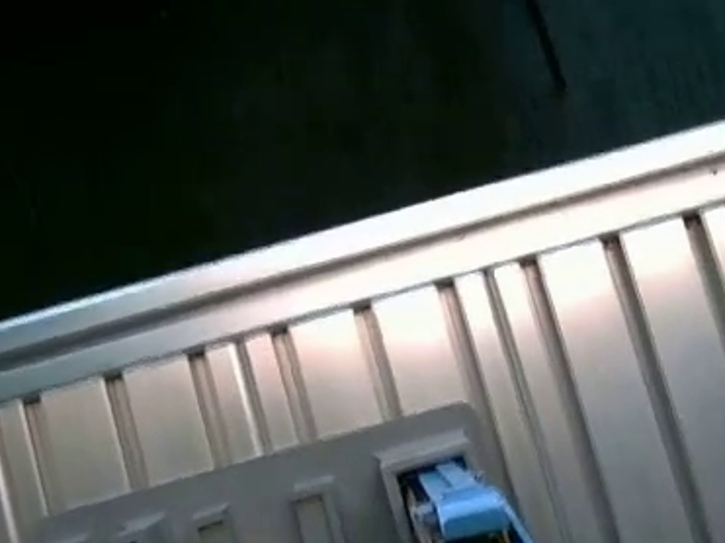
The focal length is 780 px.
Which one is closer to the lens, the spot at (202,311) or the spot at (49,249), in this image? Tell me briefly.

It's the spot at (202,311).

Which is farther away in this picture, the spot at (335,163) or the spot at (524,252)? Tell me briefly.

I'd go with the spot at (335,163).

Does the gap between the lens and the spot at (270,256) exceed 20 centimeters? (Y/N)

Y

Less than 20 centimeters between the lens and the spot at (49,456)? (Y/N)

N

What's the range from the camera to the spot at (288,354)? Tell me briefly.

36 centimeters from the camera.

